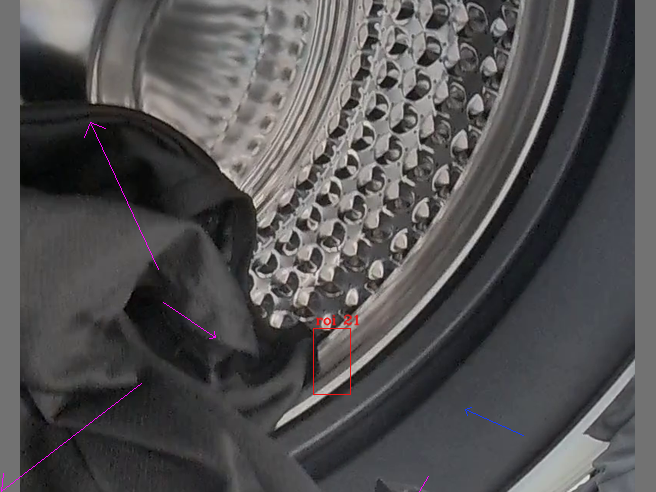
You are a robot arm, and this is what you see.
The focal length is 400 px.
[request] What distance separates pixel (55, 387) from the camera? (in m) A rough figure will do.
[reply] 0.09 m.
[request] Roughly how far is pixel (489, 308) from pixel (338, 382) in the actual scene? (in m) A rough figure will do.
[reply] 0.07 m.
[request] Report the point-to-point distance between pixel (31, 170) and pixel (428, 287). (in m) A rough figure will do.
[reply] 0.16 m.
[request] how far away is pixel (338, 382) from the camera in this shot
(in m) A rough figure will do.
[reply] 0.17 m.
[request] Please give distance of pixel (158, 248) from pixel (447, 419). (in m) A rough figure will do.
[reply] 0.12 m.
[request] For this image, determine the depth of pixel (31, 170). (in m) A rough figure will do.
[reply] 0.11 m.
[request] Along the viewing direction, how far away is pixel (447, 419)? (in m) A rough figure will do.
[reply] 0.15 m.
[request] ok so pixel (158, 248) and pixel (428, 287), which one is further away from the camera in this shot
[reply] Pixel (428, 287).
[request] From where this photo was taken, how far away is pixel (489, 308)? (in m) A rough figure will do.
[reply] 0.16 m.
